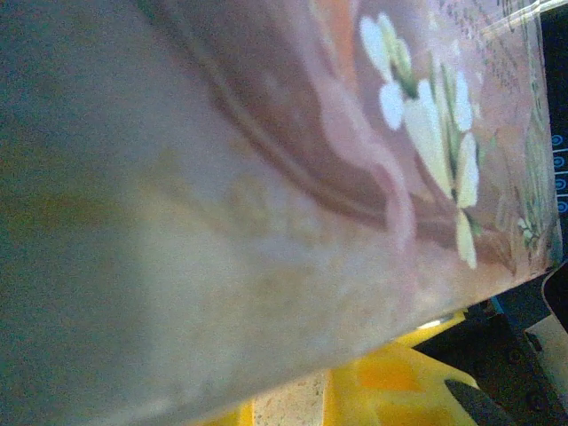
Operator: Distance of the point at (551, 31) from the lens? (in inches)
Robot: 22.9
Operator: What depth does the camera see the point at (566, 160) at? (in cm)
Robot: 54.7
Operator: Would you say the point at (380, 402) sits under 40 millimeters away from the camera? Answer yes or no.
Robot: no
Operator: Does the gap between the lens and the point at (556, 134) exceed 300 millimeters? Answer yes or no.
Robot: yes
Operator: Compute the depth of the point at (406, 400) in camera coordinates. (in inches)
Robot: 2.3
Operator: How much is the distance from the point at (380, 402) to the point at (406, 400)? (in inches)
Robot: 0.2
